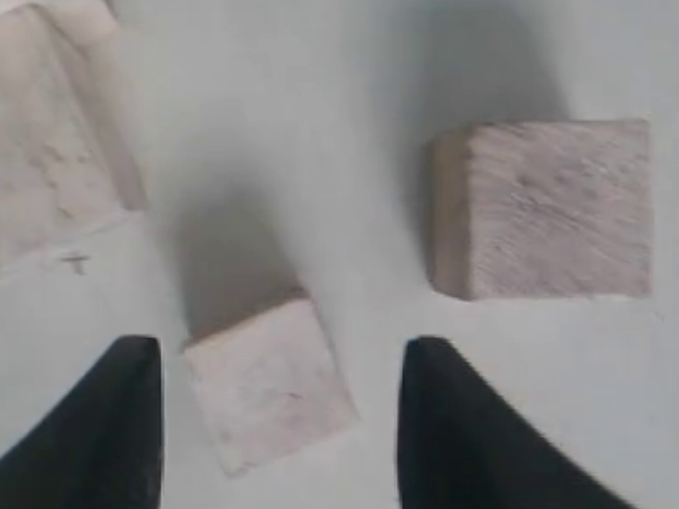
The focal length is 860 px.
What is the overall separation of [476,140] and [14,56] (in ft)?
0.405

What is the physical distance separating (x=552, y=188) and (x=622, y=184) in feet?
0.062

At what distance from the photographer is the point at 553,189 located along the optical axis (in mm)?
236

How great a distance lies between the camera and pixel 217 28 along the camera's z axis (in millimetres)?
275

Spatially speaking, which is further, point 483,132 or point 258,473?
point 258,473

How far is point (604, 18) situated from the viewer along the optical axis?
0.936 feet

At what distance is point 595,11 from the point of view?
285mm

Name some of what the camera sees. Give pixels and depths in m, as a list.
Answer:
- smallest cube (272,380): 0.240 m

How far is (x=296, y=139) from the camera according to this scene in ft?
0.914

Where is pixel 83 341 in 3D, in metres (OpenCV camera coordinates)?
(-0.082, 0.028, 0.275)

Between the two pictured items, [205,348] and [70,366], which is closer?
[205,348]

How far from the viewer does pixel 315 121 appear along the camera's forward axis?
27.9 cm

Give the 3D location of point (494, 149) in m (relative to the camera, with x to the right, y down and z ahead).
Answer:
(0.042, -0.028, 0.235)

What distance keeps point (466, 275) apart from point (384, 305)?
46 mm

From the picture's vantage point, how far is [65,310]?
274 millimetres

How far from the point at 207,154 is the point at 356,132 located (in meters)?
0.049

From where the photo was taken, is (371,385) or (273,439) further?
(371,385)

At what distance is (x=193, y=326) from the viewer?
277 millimetres
